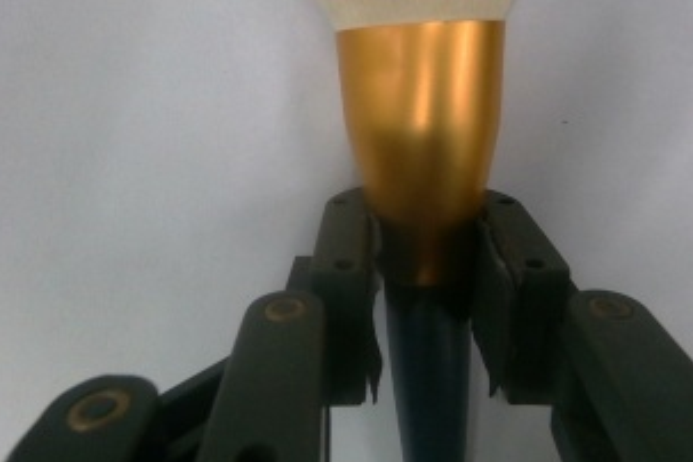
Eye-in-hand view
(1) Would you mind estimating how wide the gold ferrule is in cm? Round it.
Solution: 2
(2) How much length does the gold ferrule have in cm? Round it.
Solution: 4
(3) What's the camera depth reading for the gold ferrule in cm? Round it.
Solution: 7
